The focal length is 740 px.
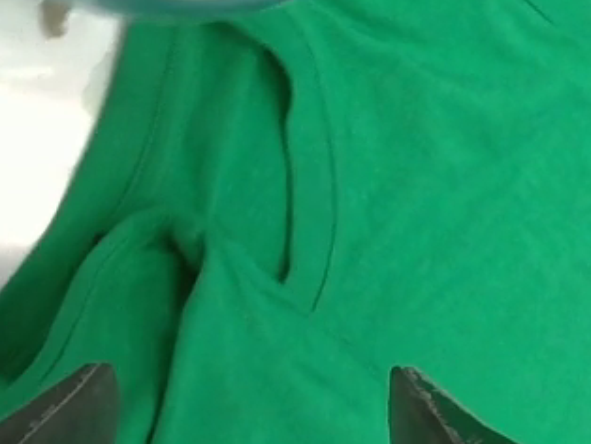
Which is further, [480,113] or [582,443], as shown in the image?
[582,443]

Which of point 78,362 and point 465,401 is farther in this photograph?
point 465,401

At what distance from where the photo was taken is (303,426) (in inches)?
10.62

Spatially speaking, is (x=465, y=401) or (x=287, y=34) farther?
(x=465, y=401)

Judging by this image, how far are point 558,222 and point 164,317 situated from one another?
0.199m

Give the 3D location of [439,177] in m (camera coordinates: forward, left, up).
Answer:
(0.299, -0.058, 0.018)

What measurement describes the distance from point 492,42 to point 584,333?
15.3 centimetres

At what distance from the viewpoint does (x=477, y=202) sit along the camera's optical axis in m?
0.312

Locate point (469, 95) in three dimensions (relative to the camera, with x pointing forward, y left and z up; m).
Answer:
(0.302, -0.071, 0.052)

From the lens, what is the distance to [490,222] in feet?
1.040

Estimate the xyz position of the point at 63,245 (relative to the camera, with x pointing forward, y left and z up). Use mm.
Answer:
(220, 70, -7)

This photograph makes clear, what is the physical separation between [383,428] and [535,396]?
95 millimetres

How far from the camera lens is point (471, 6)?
300mm

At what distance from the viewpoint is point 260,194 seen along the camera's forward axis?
0.254m

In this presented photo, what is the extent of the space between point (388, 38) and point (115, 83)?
0.351 feet

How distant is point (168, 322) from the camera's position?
0.234 metres

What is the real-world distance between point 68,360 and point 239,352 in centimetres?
6.3

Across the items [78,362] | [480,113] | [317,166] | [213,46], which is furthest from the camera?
[480,113]

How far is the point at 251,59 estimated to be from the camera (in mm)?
247

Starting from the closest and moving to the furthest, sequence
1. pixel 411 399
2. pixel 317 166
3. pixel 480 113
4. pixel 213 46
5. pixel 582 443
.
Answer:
pixel 411 399
pixel 213 46
pixel 317 166
pixel 480 113
pixel 582 443

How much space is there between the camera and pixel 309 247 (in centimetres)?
26.6

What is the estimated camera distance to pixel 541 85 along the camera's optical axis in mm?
327

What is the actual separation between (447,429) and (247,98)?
0.164 metres
